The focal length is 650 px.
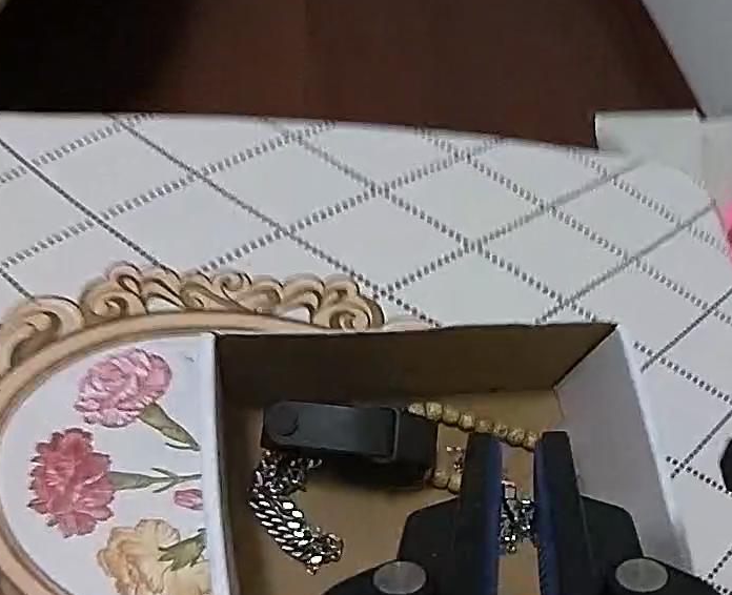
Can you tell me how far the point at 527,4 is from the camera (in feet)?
4.158

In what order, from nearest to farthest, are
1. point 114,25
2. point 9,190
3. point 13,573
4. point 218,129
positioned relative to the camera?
point 13,573
point 9,190
point 218,129
point 114,25

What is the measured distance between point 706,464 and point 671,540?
0.118 meters

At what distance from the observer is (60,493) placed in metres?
0.264

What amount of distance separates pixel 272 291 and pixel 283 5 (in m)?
0.965

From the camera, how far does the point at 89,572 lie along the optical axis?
25.0 cm

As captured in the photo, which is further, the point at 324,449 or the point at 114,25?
the point at 114,25

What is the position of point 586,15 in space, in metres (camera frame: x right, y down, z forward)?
(0.476, -0.645, 1.298)

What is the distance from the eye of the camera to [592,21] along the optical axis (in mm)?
1296

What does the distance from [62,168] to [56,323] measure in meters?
0.098

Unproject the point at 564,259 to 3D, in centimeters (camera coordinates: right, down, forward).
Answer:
(11.9, -2.3, 37.4)

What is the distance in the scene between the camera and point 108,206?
0.340 meters

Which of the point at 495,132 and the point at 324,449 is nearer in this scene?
the point at 324,449

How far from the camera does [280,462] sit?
0.284 meters

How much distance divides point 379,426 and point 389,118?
85.2 centimetres

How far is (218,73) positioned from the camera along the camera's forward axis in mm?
1012

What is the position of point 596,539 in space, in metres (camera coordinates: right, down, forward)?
(0.032, 0.035, 0.084)

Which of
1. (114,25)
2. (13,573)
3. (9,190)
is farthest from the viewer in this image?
(114,25)

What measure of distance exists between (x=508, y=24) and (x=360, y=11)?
313 mm

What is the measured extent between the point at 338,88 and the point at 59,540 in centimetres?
91.2

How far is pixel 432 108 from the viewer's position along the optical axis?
1.057 meters

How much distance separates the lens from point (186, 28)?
105.1cm

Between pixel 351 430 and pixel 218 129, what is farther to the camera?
pixel 218 129
